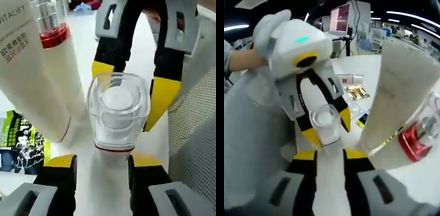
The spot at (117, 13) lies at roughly 8.6 centimeters from the camera.
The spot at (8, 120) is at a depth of 17.9 centimeters.
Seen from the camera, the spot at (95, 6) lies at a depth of 66.8 centimeters.
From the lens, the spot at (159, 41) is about 8.1 centimeters away.
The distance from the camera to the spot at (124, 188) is 13.3 centimeters.
